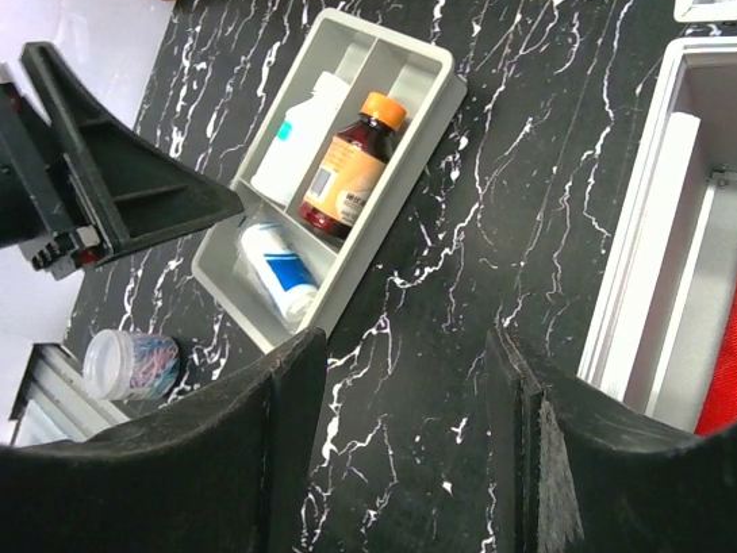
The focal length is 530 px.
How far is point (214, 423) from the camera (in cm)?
7.8
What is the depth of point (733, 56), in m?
0.165
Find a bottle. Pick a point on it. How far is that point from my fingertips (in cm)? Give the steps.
Where the fingertips would meet: pixel (404, 336), depth ~ 14.9 cm
Bottle: pixel (359, 153), depth ~ 34.8 cm
Forward = object depth - fingertip depth = 34.8 - 14.9 = 19.9 cm
Right of the fingertips ~ -4.1 cm
Down from the fingertips ~ -9.7 cm
Total distance = sqrt(forward**2 + right**2 + down**2) = sqrt(19.9**2 + (-4.1)**2 + (-9.7)**2) = 22.5 cm
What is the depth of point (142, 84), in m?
0.603
